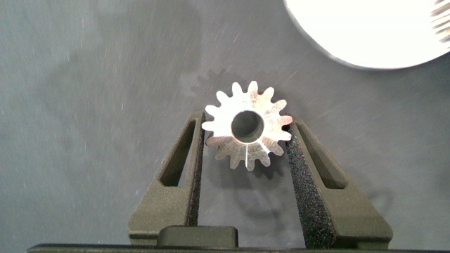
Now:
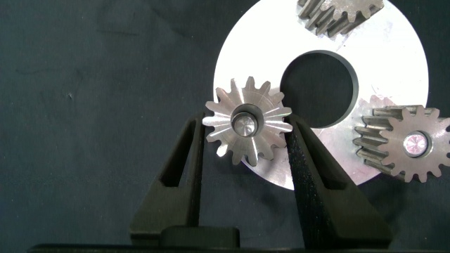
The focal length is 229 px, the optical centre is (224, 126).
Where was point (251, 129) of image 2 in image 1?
moved
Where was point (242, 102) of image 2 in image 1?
moved
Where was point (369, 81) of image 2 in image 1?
out of view
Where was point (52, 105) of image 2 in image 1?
out of view
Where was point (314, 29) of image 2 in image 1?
out of view
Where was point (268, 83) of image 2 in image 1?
moved
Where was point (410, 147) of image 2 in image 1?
out of view
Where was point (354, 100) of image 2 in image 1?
out of view
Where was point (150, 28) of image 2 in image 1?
out of view
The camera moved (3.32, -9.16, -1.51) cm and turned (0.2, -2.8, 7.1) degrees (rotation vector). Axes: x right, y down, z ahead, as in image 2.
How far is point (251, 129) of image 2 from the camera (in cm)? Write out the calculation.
Match in image 1: it moved, so can't triangulate
Depth by eye ≈ 11.3 cm
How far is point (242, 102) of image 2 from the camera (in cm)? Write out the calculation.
Match in image 1: it moved, so can't triangulate
Depth by eye ≈ 10.4 cm
